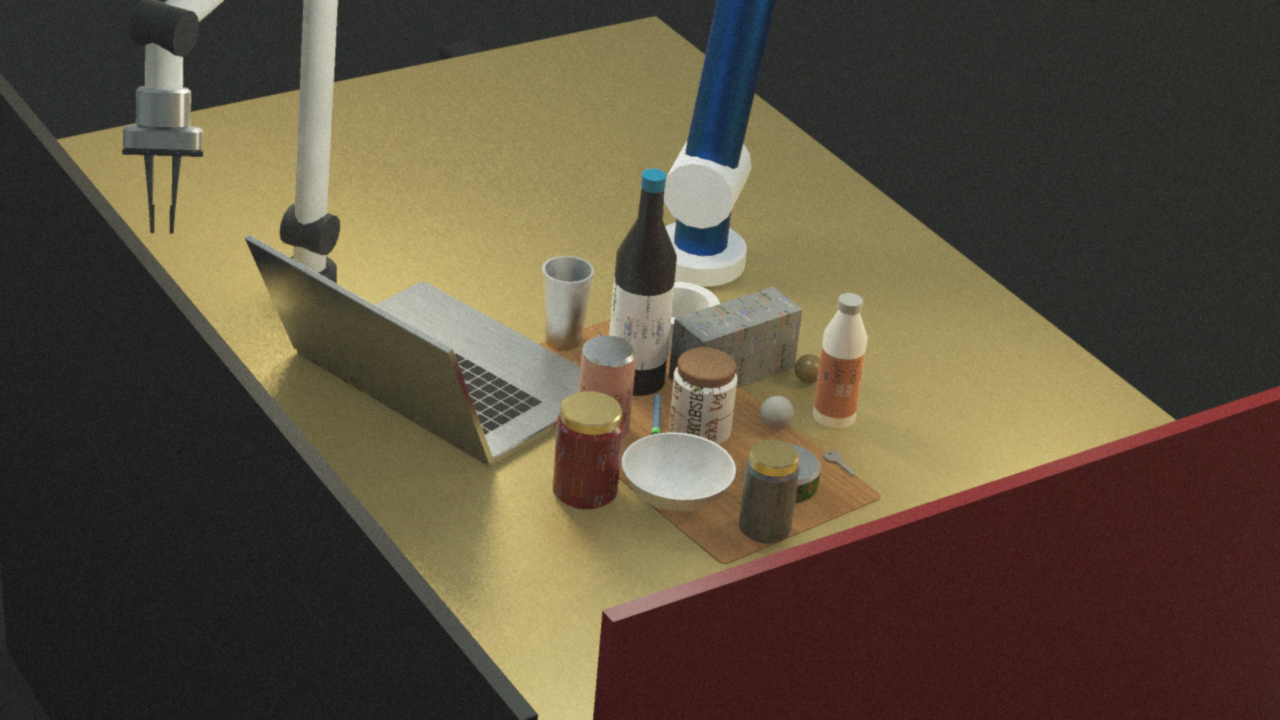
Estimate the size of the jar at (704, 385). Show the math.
Physical size ≈ 10.8 cm
Edge pixels: (699, 436), (708, 348)
Size in the image = √((708 − 699)² + (436 − 348)²) = 88 px
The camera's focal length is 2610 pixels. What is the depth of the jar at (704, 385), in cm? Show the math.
Depth = focal length × physical size ÷ size in the image = 2610 × 10.8 ÷ 88 = 320.3 cm
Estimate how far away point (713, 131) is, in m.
3.437
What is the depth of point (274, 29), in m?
6.088
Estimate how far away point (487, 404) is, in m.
3.247
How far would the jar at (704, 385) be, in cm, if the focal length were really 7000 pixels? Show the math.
Depth = focal length × physical size ÷ size in the image = 7000 × 10.8 ÷ 88 = 859.1 cm
